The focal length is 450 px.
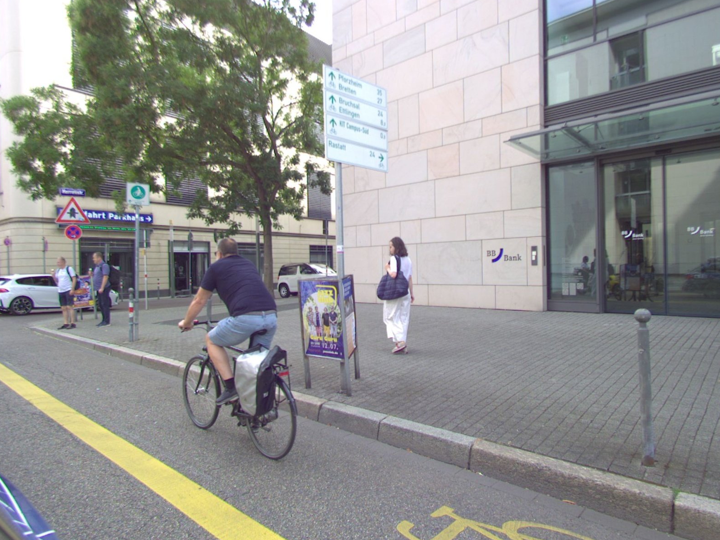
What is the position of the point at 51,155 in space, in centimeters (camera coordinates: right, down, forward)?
(-1013, -367, 1515)

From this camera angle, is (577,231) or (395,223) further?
(577,231)

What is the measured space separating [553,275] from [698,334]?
151 inches

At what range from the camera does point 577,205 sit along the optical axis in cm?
2670

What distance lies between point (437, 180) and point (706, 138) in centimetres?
579

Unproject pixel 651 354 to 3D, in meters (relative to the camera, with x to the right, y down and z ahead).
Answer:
(3.81, 1.07, 5.87)

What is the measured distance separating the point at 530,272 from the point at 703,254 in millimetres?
3285

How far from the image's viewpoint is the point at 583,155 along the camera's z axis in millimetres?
9681

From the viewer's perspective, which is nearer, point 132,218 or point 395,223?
point 395,223

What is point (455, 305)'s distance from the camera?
39.0 ft

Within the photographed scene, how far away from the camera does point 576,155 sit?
9.79m

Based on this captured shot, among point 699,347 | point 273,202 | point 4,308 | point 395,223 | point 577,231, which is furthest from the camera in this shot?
point 577,231

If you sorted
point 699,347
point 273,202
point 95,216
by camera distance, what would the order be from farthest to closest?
point 95,216 > point 273,202 > point 699,347

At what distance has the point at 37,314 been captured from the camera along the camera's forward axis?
693 inches

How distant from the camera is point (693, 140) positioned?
8586 mm

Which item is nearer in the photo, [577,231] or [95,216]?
[95,216]

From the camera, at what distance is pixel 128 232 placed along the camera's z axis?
26424 mm

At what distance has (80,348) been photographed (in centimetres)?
961

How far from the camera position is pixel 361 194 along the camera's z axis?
1403cm

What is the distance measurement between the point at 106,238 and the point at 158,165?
11.9 m

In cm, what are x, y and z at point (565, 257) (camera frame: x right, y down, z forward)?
(466, -26, 1021)

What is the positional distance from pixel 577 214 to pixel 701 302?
19.4 metres

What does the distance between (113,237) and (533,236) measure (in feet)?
77.8
